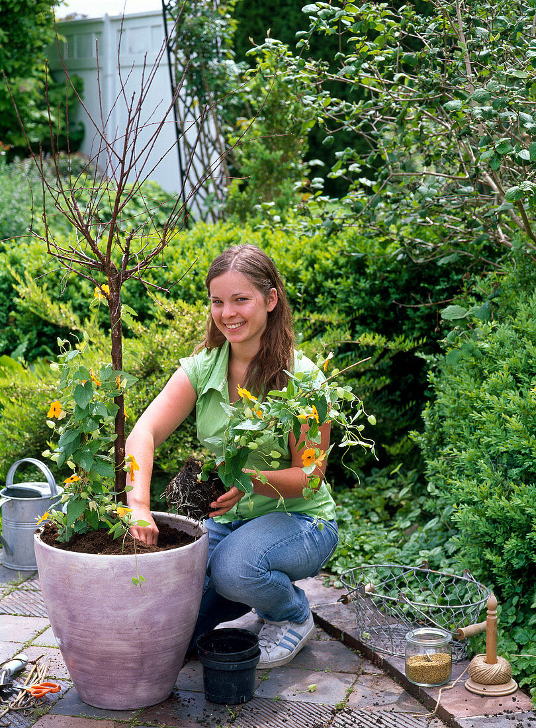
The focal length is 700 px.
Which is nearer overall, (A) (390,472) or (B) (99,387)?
(B) (99,387)

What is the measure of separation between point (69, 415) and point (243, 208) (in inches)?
174

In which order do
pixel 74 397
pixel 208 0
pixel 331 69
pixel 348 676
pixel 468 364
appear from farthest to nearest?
1. pixel 331 69
2. pixel 208 0
3. pixel 468 364
4. pixel 348 676
5. pixel 74 397

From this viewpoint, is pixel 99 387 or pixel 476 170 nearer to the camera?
pixel 99 387

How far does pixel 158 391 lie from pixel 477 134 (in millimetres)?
1925

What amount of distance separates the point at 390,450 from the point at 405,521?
1.67 ft

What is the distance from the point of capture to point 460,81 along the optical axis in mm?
2855

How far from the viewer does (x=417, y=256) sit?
3.74 metres

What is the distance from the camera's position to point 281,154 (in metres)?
5.99

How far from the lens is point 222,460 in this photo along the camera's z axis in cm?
200

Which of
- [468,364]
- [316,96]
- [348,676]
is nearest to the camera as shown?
[348,676]

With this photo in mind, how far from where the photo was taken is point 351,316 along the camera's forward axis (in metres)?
3.76

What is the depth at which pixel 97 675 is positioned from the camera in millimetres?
2025

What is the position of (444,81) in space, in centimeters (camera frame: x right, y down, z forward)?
(78, -124, 307)

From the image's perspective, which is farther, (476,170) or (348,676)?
(476,170)

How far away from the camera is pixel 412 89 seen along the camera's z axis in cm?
324

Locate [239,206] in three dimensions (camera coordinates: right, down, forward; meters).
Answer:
(-0.26, -1.40, 6.20)

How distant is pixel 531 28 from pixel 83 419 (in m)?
2.64

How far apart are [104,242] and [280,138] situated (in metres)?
2.15

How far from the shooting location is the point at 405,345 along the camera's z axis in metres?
3.63

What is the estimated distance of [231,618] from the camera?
252 cm

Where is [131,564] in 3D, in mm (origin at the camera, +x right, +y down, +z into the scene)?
(-371, 545, 1894)

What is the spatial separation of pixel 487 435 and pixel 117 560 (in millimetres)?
1350
